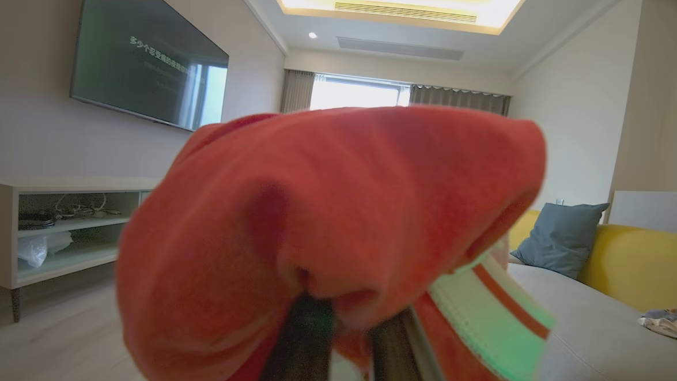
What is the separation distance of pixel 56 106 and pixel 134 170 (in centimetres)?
54.2

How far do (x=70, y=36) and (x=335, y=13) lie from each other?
2.455 meters

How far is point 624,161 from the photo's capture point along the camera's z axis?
1.711 meters

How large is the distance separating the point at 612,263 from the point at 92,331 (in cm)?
210.3

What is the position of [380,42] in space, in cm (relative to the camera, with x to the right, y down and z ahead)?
(51.1, -178.2, 341.0)

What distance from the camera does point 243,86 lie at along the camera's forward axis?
2.856 m

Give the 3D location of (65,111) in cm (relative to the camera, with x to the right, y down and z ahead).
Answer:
(-128.1, -37.0, 134.1)

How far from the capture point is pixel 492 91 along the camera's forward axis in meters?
3.449

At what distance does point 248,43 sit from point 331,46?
3.970 feet

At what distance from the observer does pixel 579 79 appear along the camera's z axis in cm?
225.8

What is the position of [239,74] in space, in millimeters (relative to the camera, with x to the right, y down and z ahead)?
(-951, -1121, 2789)

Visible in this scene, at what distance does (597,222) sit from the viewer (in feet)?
4.424

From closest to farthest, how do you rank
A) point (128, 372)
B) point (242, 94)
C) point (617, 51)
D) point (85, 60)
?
1. point (128, 372)
2. point (85, 60)
3. point (617, 51)
4. point (242, 94)

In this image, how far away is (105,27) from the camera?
1.394 metres

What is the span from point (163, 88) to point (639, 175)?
3.067m

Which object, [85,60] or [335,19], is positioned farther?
[335,19]

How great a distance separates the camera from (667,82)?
1667 millimetres

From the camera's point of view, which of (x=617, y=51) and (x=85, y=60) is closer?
(x=85, y=60)

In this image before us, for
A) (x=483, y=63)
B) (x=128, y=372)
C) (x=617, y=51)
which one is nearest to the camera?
(x=128, y=372)

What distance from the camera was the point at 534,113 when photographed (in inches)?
112.49

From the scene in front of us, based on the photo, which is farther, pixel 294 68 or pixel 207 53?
pixel 294 68

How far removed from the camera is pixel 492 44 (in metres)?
3.063

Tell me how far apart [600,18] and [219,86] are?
3.177 m
